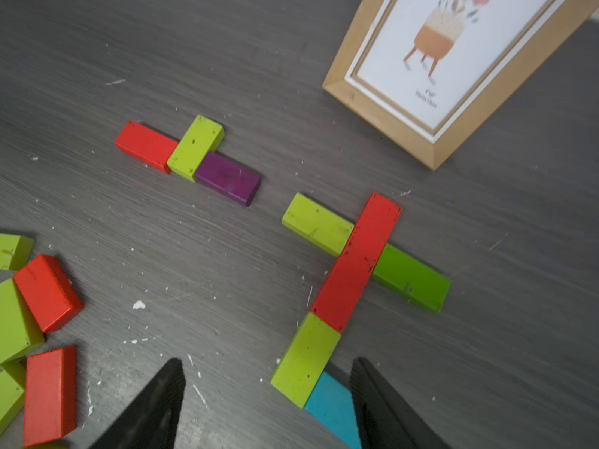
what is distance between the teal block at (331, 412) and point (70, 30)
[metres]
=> Best guess: 0.498 metres.
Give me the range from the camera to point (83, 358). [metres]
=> The depth is 0.190 metres.
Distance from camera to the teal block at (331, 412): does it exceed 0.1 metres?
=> Yes
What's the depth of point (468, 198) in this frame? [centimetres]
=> Somewhere near 26.1 centimetres.
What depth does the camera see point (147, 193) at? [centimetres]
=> Roughly 24.0 centimetres from the viewpoint.
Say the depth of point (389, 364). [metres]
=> Point (389, 364) sits about 0.213 metres away.
